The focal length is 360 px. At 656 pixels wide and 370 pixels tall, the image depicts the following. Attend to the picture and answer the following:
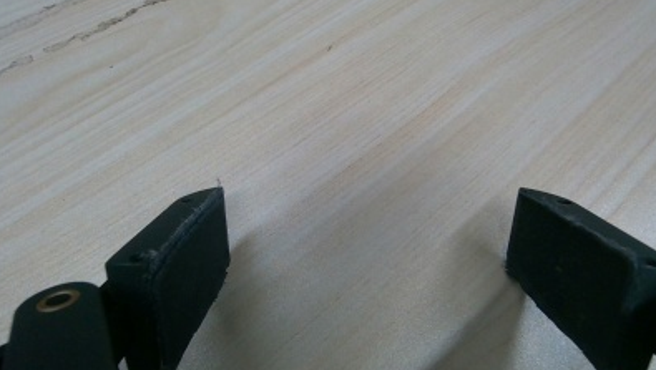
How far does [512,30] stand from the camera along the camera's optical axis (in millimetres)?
152

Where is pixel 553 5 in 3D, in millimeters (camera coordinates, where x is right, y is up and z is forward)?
(102, 81, 159)

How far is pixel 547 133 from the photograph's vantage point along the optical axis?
0.417ft

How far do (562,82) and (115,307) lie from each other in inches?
6.36

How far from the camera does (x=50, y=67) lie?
0.489ft

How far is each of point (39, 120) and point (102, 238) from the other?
0.060 metres

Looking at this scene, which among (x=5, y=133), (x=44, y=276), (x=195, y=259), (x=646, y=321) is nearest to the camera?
(x=646, y=321)

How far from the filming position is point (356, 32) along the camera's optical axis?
15.3cm

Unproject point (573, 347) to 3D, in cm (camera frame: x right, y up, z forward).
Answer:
(6.6, -4.4, 9.5)

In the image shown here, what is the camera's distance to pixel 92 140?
132 millimetres

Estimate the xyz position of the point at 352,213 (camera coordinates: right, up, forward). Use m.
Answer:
(0.008, -0.009, 0.115)

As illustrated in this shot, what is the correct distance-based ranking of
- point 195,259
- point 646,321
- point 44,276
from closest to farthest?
point 646,321 → point 195,259 → point 44,276

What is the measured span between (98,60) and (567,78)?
19.0cm

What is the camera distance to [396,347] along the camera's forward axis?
0.097 meters

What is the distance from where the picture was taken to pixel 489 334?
0.098 m

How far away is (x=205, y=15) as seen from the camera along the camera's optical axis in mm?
160

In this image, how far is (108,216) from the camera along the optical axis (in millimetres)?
118

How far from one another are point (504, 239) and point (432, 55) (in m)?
0.080

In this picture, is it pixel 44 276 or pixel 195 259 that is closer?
pixel 195 259

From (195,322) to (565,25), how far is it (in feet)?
0.594

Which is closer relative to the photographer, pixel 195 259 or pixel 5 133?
pixel 195 259

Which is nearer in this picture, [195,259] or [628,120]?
[195,259]

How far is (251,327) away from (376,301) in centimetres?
3.6
